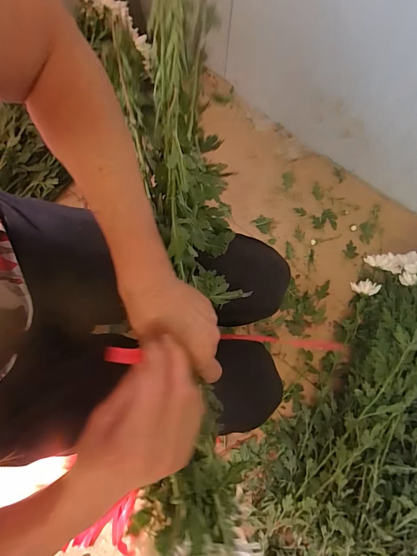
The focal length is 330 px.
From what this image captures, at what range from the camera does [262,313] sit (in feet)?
1.397

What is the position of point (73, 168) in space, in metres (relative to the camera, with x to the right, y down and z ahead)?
(-0.116, -0.093, 0.288)

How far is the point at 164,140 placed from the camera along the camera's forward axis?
376 millimetres

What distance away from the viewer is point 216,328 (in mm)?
324

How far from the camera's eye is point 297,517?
581 mm

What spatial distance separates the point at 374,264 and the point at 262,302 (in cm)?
51.1

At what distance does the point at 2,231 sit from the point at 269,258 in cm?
31.5

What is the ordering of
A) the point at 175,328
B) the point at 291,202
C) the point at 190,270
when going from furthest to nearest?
1. the point at 291,202
2. the point at 190,270
3. the point at 175,328

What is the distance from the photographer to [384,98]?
66.0 centimetres

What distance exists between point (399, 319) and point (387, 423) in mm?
213

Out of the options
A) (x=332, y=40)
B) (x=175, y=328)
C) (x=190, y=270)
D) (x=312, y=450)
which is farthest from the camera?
(x=312, y=450)

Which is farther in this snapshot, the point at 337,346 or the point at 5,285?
the point at 337,346

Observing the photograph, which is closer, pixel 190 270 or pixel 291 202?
pixel 190 270

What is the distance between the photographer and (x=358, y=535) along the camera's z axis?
615mm

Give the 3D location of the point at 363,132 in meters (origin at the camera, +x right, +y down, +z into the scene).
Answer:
(0.334, -0.313, 0.745)

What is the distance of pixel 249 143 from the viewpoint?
85.9cm

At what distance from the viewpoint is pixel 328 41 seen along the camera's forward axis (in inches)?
25.01

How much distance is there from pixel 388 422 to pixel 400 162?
1.758 feet

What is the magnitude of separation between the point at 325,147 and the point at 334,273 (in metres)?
0.308

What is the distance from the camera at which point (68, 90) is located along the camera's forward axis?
25.9cm

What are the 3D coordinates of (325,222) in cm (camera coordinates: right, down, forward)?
(29.1, -13.6, 84.2)

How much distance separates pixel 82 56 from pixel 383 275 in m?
0.754

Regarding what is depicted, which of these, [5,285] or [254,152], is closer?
[5,285]
